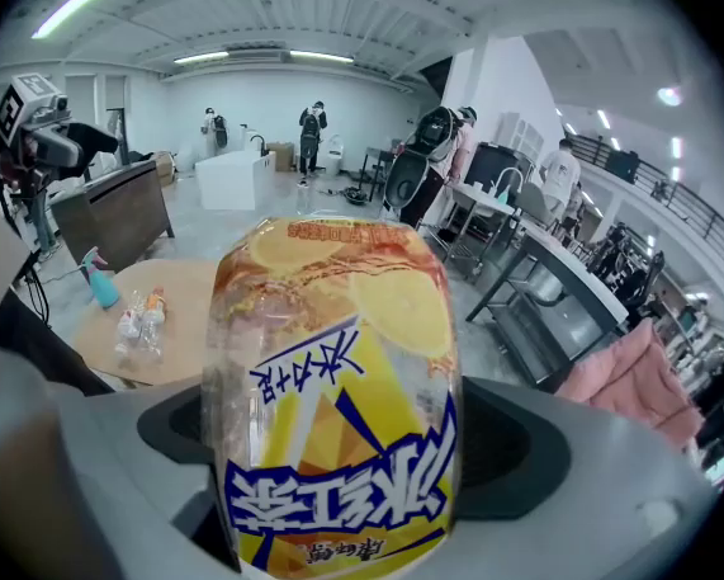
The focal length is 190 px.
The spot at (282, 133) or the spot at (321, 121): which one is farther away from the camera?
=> spot at (282, 133)
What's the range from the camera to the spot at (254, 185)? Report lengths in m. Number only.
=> 1.82
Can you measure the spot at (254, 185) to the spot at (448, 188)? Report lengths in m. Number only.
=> 2.24
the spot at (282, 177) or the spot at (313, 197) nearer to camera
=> spot at (313, 197)
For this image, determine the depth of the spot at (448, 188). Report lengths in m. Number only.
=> 1.99
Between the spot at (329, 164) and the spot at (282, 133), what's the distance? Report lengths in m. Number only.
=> 1.43
